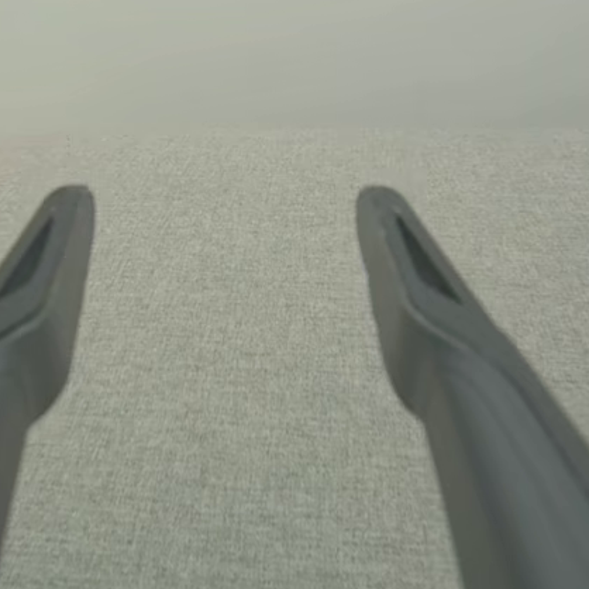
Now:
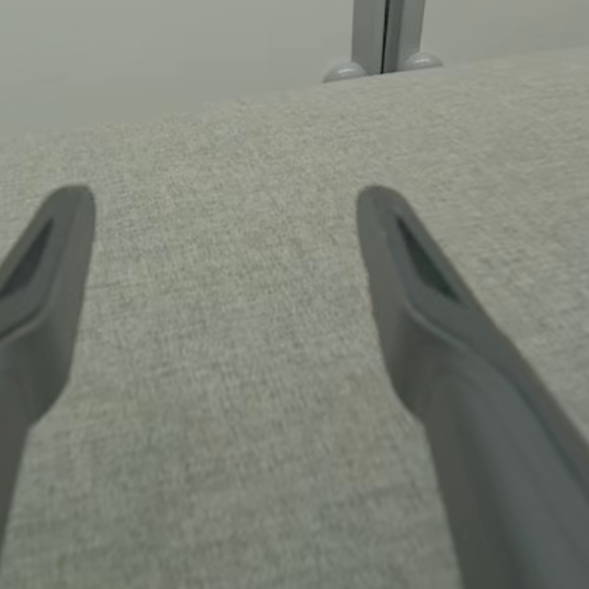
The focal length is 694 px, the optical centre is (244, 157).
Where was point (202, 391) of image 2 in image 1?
[583, 261]
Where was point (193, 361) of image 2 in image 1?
[578, 250]
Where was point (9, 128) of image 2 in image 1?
[366, 124]
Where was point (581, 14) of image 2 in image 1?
out of view
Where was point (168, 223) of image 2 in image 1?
[553, 192]
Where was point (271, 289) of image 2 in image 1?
out of view
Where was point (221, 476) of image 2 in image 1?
out of view
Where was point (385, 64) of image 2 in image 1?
out of view
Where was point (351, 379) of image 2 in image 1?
out of view
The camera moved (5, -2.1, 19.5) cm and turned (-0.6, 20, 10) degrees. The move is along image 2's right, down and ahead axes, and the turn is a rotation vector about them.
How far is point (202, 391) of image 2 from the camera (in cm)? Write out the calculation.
In image 1: (583, 261)
Lens distortion: small
With the camera's turn undone = (583, 261) rotated by (0.6, -20, -10) degrees = (329, 209)
Disparity in y = 209 − 391 = -182 px
Pixels from centre = 209 − 157 = 52 px
Depth = (focal length × move down − pixels from centre × move ahead) / disparity = (694 × (-2.1) − 52 × 19.5) / (-182) = (-1457.4 − 1014) / (-182) = -2471.4 / (-182) = 13.6 cm
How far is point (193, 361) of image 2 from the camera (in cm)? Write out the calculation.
In image 1: (578, 250)
Lens distortion: small
With the camera's turn undone = (578, 250) rotated by (0.6, -20, -10) degrees = (323, 200)
Disparity in y = 200 − 361 = -161 px
Pixels from centre = 200 − 157 = 43 px
Depth = (focal length × move down − pixels from centre × move ahead) / disparity = (694 × (-2.1) − 43 × 19.5) / (-161) = (-1457.4 − 838.5) / (-161) = -2295.9 / (-161) = 14.3 cm
